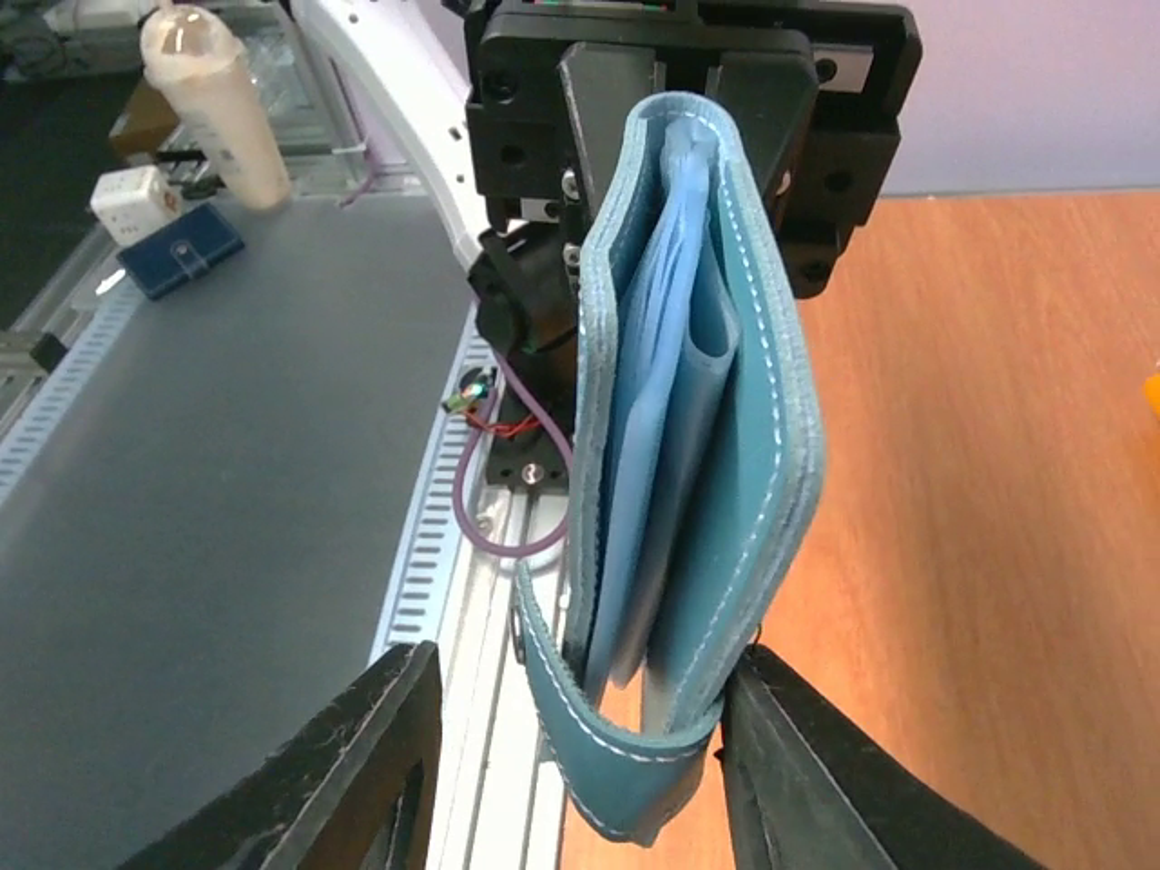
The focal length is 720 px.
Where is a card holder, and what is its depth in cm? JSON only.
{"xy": [754, 488], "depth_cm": 6.8}
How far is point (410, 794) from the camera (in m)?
0.08
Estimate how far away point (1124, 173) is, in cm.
67.7
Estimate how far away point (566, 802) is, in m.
0.38
